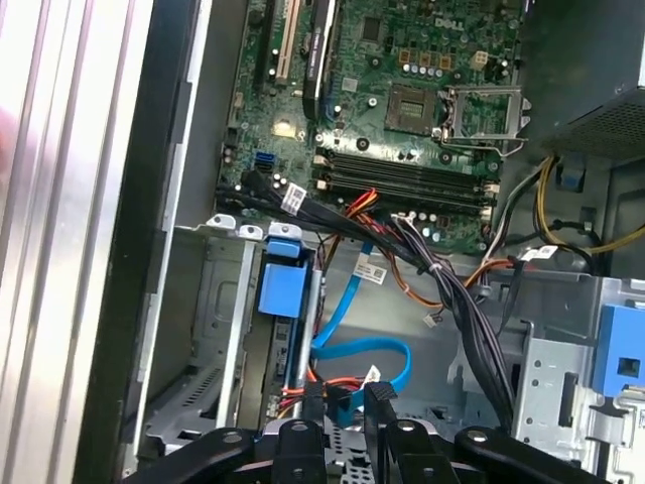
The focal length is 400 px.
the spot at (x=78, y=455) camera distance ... 19 centimetres
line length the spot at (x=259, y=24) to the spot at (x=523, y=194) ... 28 centimetres
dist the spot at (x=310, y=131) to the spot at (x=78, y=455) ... 28 centimetres
